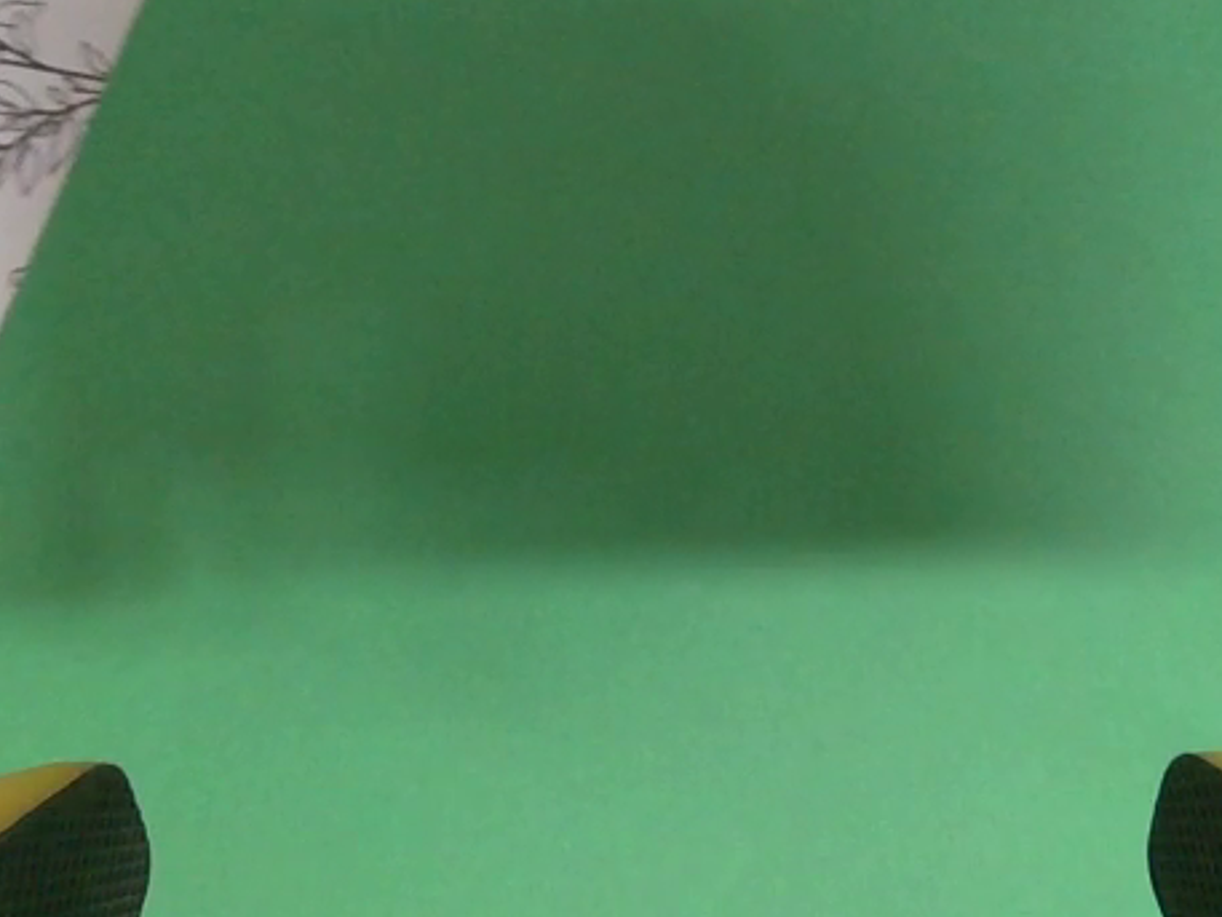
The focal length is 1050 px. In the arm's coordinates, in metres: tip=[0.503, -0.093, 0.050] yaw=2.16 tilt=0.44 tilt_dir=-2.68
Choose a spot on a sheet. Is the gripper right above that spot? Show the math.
Sheet: at (723, 319)
Spot straight below the gripper: (627, 713)
Offset right in the picture ≈ 0.013 m
Offset up in the picture ≈ 0.046 m
Picture right, in the arm's axes = (cos(yaw), sin(yaw)) = (cos(2.16), sin(2.16)) = (-0.556, 0.831)
Picture up, in the arm's axes = (-sin(yaw), cos(yaw)) = (-0.831, -0.556)
Move = offset right × picture right + offset up × picture up = 0.013 × (-0.556, 0.831) + 0.046 × (-0.831, -0.556) = (-0.045, -0.015) m
Target = tip + move = (0.503, -0.093) + (-0.045, -0.015) = (0.458, -0.108) m
Length of the move = √((-0.045)² + (-0.015)²) = 0.047 m
Lined up (within 0.02 m)? 0.047 ≥ 0.02, so no
